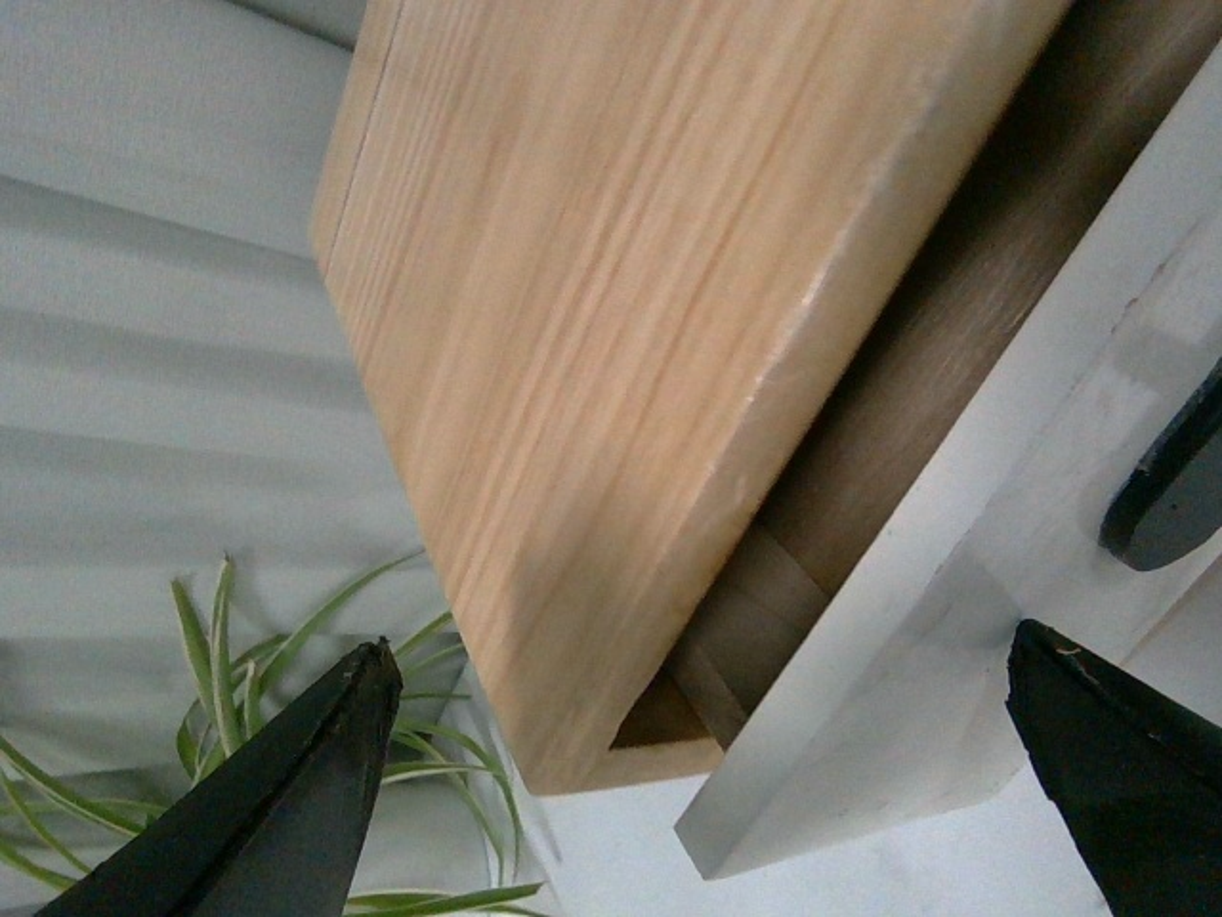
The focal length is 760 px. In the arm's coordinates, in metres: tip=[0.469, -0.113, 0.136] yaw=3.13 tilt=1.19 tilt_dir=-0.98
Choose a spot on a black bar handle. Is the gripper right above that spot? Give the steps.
Black bar handle: pixel (1169, 488)
Where the gripper would land: (678, 629)
Offset right in the image ≈ 0.047 m
Offset up in the image ≈ 0.016 m
Image right, in the arm's axes = (cos(yaw), sin(yaw)) = (cos(3.13), sin(3.13)) = (-1.000, 0.012)
Image up, in the arm's axes = (-sin(yaw), cos(yaw)) = (-0.012, -1.000)
Move = offset right * image right + offset up * image up = 0.047 * (-1.000, 0.012) + 0.016 * (-0.012, -1.000) = (-0.047, -0.015) m
New position = tip + move = (0.469, -0.113) + (-0.047, -0.015) = (0.422, -0.128) m
Distance to move = sqrt((-0.047)^2 + (-0.015)^2) = 0.049 m
Lined up (within 0.02 m)? 0.049 >= 0.02, so no
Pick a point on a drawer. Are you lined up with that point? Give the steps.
Drawer: pixel (917, 633)
Where the gripper would land: (678, 629)
Offset right in the image ≈ 0.027 m
Offset up in the image ≈ -0.003 m
Image right, in the arm's axes = (cos(yaw), sin(yaw)) = (cos(3.13), sin(3.13)) = (-1.000, 0.012)
Image up, in the arm's axes = (-sin(yaw), cos(yaw)) = (-0.012, -1.000)
Move = offset right * image right + offset up * image up = 0.027 * (-1.000, 0.012) + (-0.003) * (-0.012, -1.000) = (-0.027, 0.003) m
New position = tip + move = (0.469, -0.113) + (-0.027, 0.003) = (0.442, -0.110) m
Distance to move = sqrt((-0.027)^2 + 0.003^2) = 0.027 m
Lined up (within 0.02 m)? 0.027 >= 0.02, so no
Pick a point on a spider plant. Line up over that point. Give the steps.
Spider plant: pixel (251, 669)
Where the gripper would land: (678, 629)
Offset right in the image ≈ -0.433 m
Offset up in the image ≈ 0.021 m (as if seen from straight overhead; perspective puts the point's pixel below the landing spot)
Image right, in the arm's axes = (cos(yaw), sin(yaw)) = (cos(3.13), sin(3.13)) = (-1.000, 0.012)
Image up, in the arm's axes = (-sin(yaw), cos(yaw)) = (-0.012, -1.000)
Move = offset right * image right + offset up * image up = -0.433 * (-1.000, 0.012) + 0.021 * (-0.012, -1.000) = (0.433, -0.026) m
New position = tip + move = (0.469, -0.113) + (0.433, -0.026) = (0.902, -0.139) m
Distance to move = sqrt(0.433^2 + (-0.026)^2) = 0.434 m
Lined up already (within 0.02 m)? 0.434 >= 0.02, so no
